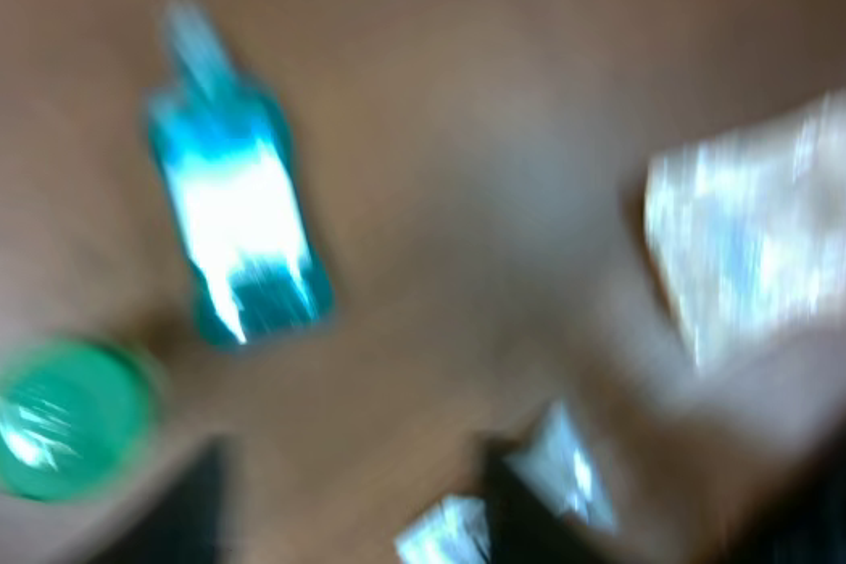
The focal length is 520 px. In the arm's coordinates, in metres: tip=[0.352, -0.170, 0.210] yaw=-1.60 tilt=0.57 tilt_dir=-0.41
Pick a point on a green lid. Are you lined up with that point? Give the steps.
Green lid: at (66, 402)
Going straight down, the gripper lands at: (265, 354)
Gap right in the picture ≈ -0.088 m
Gap up in the picture ≈ -0.013 m
Picture right, in the arm's axes = (cos(yaw), sin(yaw)) = (cos(-1.60), sin(-1.60)) = (-0.029, -1.000)
Picture up, in the arm's axes = (-sin(yaw), cos(yaw)) = (1.000, -0.029)
Move = gap right × picture right + gap up × picture up = -0.088 × (-0.029, -1.000) + (-0.013) × (1.000, -0.029) = (-0.010, 0.088) m
Goal = tip + move = (0.352, -0.170) + (-0.010, 0.088) = (0.342, -0.082) m
Distance to move = √((-0.010)² + 0.088²) = 0.089 m
Lined up (within 0.02 m)? 0.089 ≥ 0.02, so no
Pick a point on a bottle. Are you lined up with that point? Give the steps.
Bottle: at (216, 123)
Going straight down, the gripper lands at: (265, 354)
Gap right in the picture ≈ -0.032 m
Gap up in the picture ≈ 0.132 m
Picture right, in the arm's axes = (cos(yaw), sin(yaw)) = (cos(-1.60), sin(-1.60)) = (-0.029, -1.000)
Picture up, in the arm's axes = (-sin(yaw), cos(yaw)) = (1.000, -0.029)
Move = gap right × picture right + gap up × picture up = -0.032 × (-0.029, -1.000) + 0.132 × (1.000, -0.029) = (0.133, 0.028) m
Goal = tip + move = (0.352, -0.170) + (0.133, 0.028) = (0.485, -0.142) m
Distance to move = √(0.133² + 0.028²) = 0.136 m
Lined up (within 0.02 m)? 0.136 ≥ 0.02, so no
